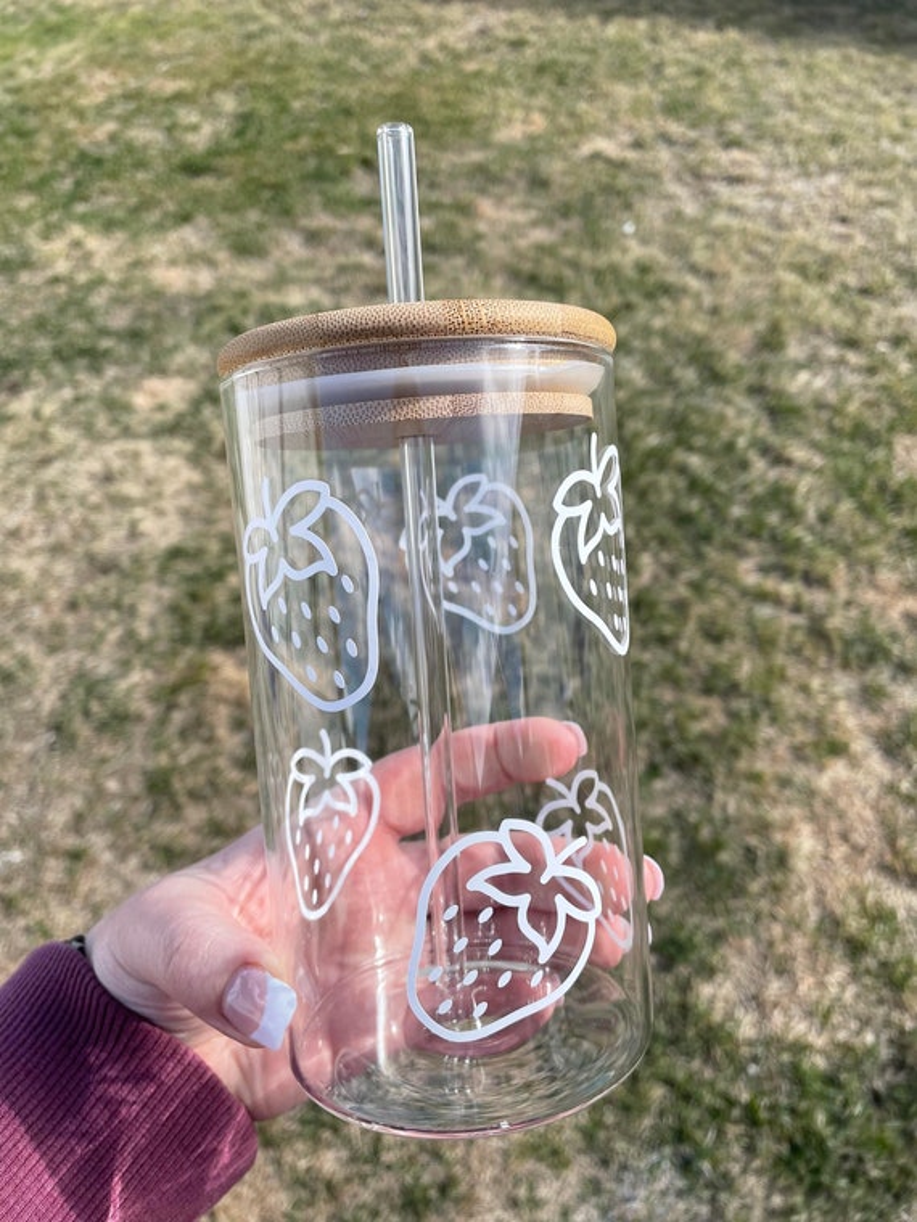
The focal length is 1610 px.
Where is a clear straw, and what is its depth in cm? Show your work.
Pixel: (415, 536)
Edges: (396, 124), (448, 960)
Size in pixels = √((448 − 396)² + (960 − 124)²) = 838 px
Actual size ≈ 18.7 cm
Depth = focal length × actual size / size in pixels = 1610 × 18.7 / 838 = 35.9 cm
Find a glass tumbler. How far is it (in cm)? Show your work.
Pixel: (444, 706)
Edges: (412, 307), (477, 1131)
Size in pixels = √((477 − 412)² + (1131 − 307)²) = 827 px
Actual size ≈ 18.5 cm
Depth = focal length × actual size / size in pixels = 1610 × 18.5 / 827 = 36.0 cm
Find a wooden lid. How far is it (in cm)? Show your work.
Pixel: (414, 328)
Edges: (224, 348), (600, 315)
Size in pixels = √((600 − 224)² + (348 − 315)²) = 377 px
Actual size ≈ 7.6 cm
Depth = focal length × actual size / size in pixels = 1610 × 7.6 / 377 = 32.5 cm
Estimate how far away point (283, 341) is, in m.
0.330
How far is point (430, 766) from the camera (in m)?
0.368
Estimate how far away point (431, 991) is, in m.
0.360
